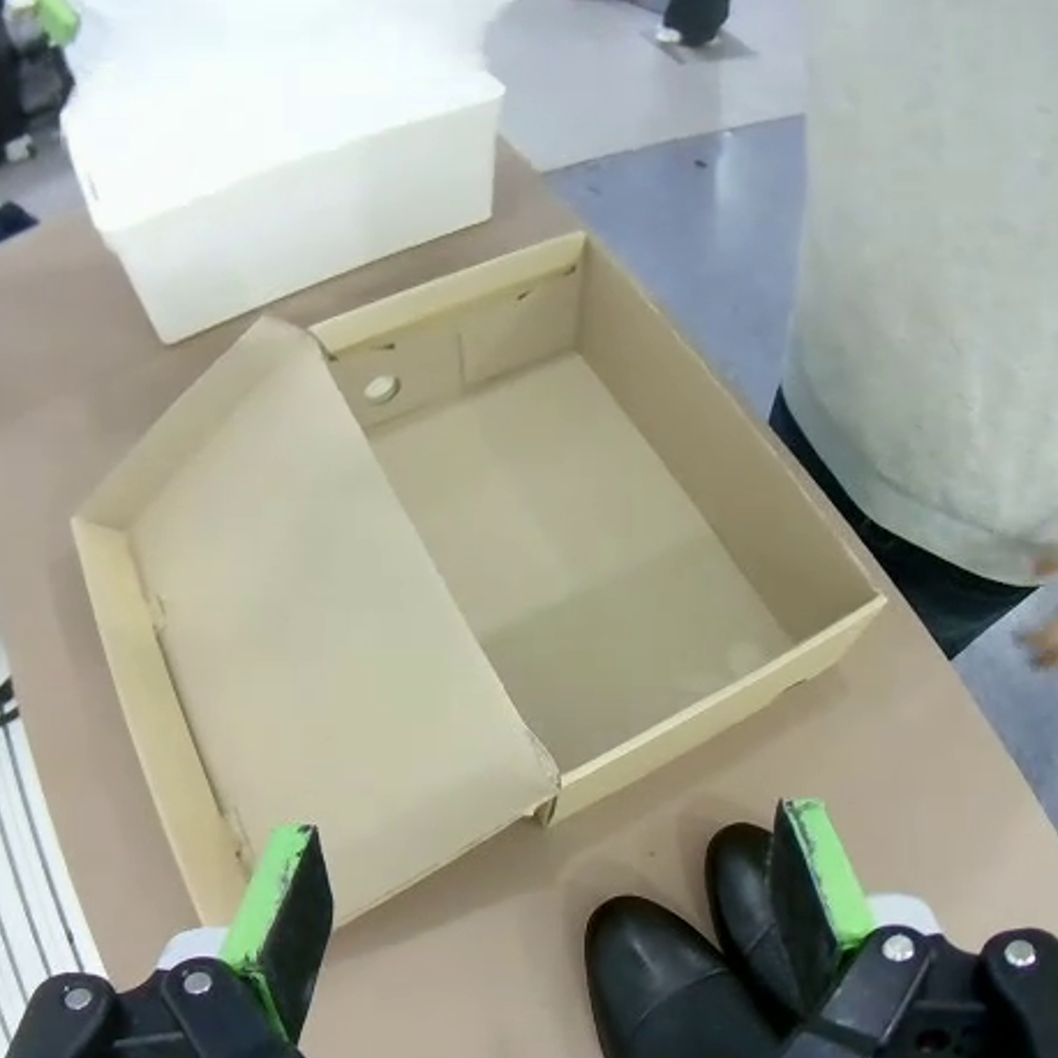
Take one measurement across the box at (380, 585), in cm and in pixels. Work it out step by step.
Actual size ~ 42.1 cm
Edge pixels: (123, 704), (748, 415)
Apparent size = sqrt((748 - 123)**2 + (704 - 415)**2) = 689 px
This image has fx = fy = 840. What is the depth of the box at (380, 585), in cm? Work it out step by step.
Depth = focal length * actual size / apparent size = 840 * 42.1 / 689 = 51.3 cm
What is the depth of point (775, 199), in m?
1.94
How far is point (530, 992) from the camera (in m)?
0.42
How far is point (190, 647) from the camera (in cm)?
53.2
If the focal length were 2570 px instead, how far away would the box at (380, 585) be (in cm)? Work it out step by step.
Depth = focal length * actual size / apparent size = 2570 * 42.1 / 689 = 157.0 cm
